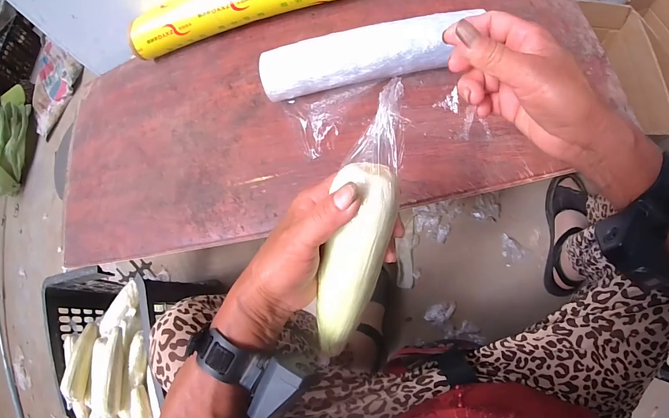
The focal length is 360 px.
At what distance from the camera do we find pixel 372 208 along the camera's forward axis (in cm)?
23.2

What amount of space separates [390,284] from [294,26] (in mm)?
490

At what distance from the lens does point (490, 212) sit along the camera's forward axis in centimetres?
65.5

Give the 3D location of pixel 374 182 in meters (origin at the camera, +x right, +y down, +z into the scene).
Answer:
(0.026, -0.017, 0.229)

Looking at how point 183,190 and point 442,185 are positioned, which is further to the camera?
point 183,190

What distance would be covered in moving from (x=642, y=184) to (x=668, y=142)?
0.701 metres

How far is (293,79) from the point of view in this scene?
432 mm

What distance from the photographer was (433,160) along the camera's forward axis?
41.7 cm

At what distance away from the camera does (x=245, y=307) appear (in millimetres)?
261

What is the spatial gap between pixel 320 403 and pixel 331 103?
1.158 ft

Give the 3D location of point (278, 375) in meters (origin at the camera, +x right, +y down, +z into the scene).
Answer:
(-0.046, 0.126, 0.252)

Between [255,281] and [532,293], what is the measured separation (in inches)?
22.75

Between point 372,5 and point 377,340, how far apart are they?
56.3 cm

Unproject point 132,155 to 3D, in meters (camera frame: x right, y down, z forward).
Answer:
(-0.346, -0.082, 0.538)

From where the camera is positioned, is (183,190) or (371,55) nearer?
(371,55)

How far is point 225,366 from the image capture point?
0.251 meters

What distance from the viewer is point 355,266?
25.2cm

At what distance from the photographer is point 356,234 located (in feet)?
0.789

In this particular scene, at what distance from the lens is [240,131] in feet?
1.611

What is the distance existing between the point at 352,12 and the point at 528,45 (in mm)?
381
